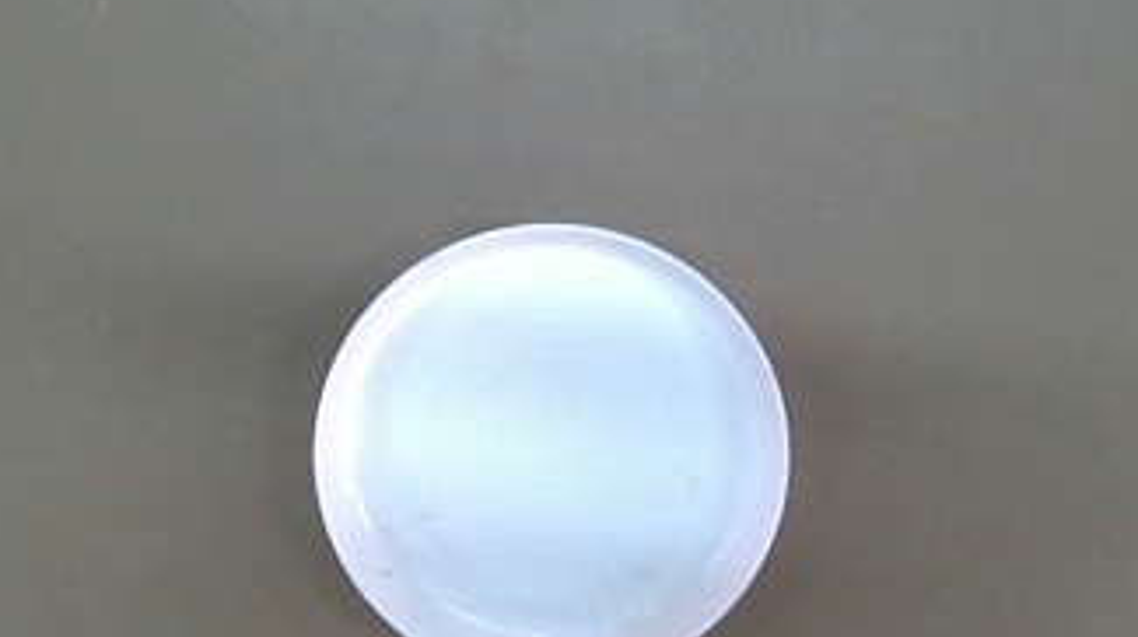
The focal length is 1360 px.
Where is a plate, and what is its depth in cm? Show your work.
Location: (551, 425)
Edges: (316, 455), (786, 455)
Span in pixels = 786 − 316 = 470 px
Physical span ≈ 18.4 cm
Depth = focal length × physical span / span in pixels = 1360 × 18.4 / 470 = 53.2 cm
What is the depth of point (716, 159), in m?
0.53
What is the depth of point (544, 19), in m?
0.52
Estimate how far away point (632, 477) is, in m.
0.54
